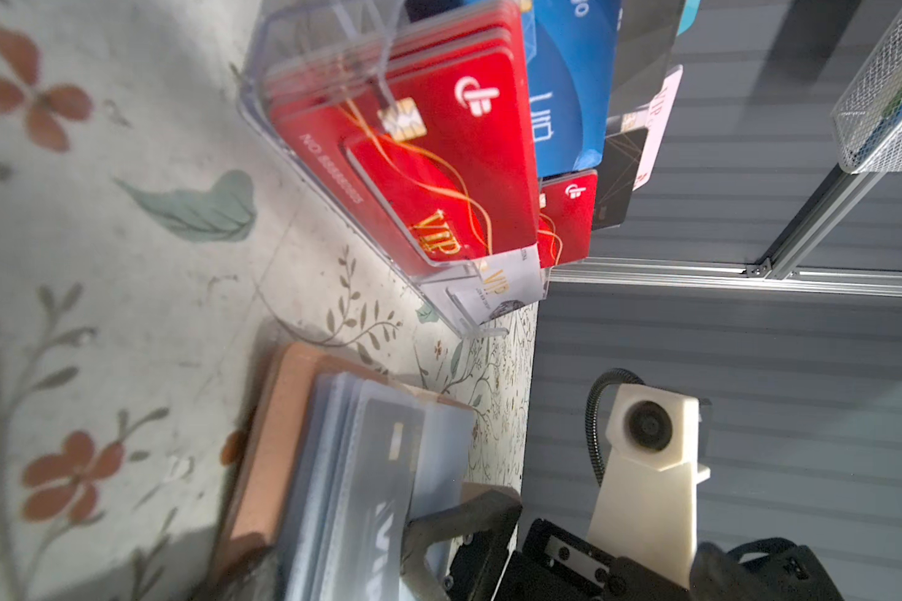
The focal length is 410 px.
the red card at pixel (x=570, y=192) depth (from camera) - 191 millimeters
the black card at pixel (x=624, y=143) forward offset from the jaw tips along the tool axis - 151 millimeters
TCP vertical move in camera frame for the black card at pixel (x=624, y=143) - up
